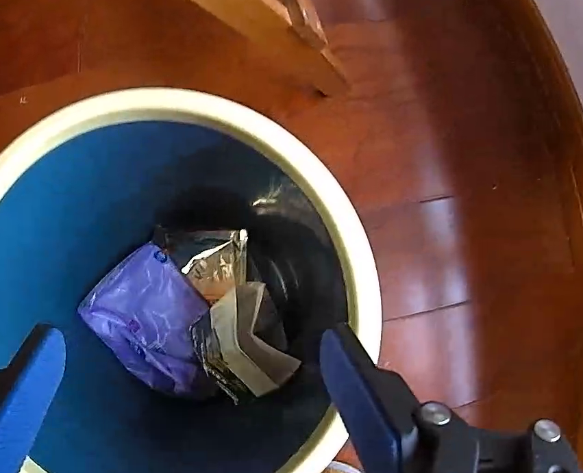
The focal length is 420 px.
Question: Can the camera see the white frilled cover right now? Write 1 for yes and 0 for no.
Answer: 0

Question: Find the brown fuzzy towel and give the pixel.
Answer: Can't see any brown fuzzy towel.

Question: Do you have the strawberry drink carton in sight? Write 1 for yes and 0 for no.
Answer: 0

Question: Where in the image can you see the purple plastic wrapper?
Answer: [143, 322]

